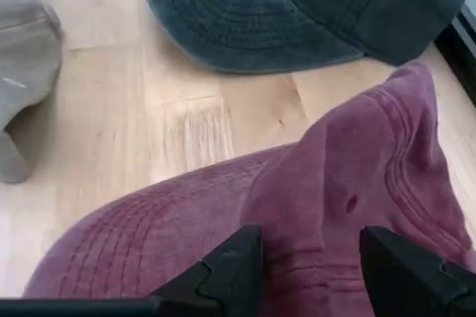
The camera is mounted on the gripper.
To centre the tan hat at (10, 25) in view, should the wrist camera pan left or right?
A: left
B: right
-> A: left
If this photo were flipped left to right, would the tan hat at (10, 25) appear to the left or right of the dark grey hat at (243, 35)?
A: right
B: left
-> A: right
